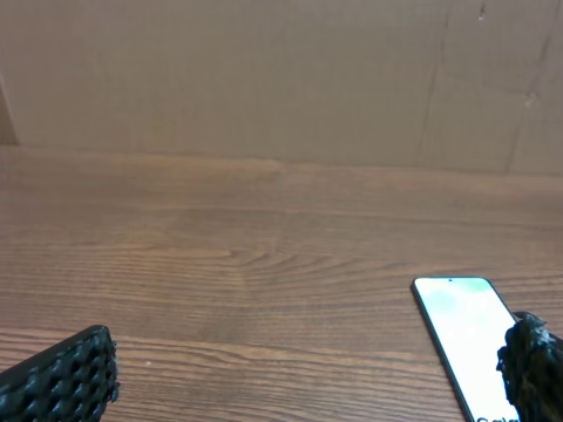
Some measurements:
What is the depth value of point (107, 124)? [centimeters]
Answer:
63 cm
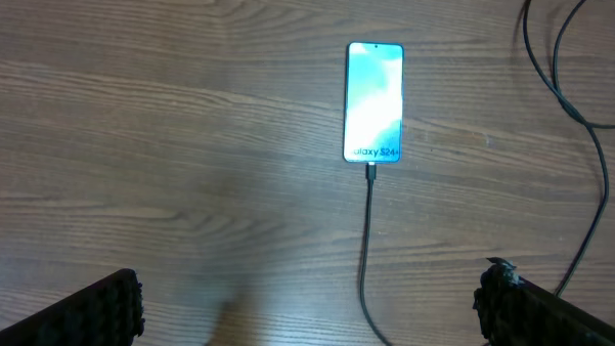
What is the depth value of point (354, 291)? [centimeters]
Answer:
45 cm
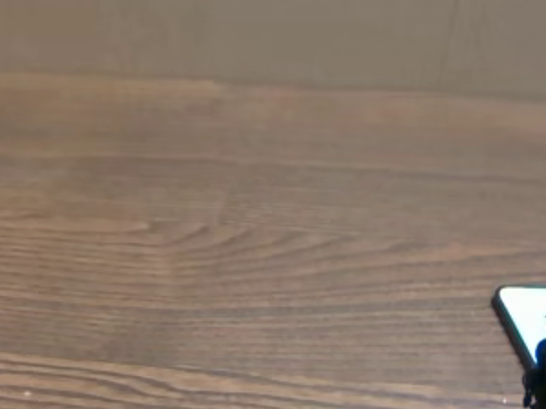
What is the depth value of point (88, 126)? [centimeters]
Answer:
51 cm
